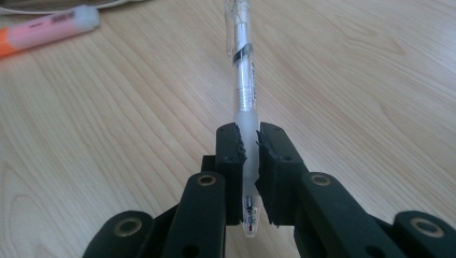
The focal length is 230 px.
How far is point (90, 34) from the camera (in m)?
0.225
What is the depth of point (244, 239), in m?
0.137
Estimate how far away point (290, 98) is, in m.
0.172
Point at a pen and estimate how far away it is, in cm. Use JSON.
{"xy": [240, 49], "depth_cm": 11.1}
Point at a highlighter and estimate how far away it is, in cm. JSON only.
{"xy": [67, 24], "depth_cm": 21.6}
